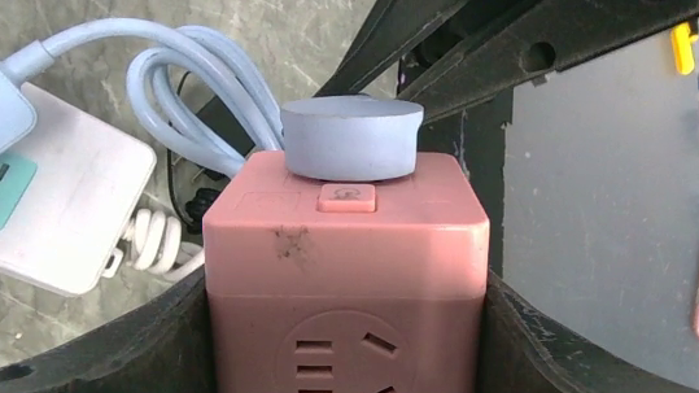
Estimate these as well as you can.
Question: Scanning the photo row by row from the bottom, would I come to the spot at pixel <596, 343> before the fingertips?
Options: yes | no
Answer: yes

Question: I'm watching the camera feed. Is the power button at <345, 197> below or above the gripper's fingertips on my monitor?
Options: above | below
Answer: above

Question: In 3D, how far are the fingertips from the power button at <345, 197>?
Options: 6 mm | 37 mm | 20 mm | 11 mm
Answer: 37 mm

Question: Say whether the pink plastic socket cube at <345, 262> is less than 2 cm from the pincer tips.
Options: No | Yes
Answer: No

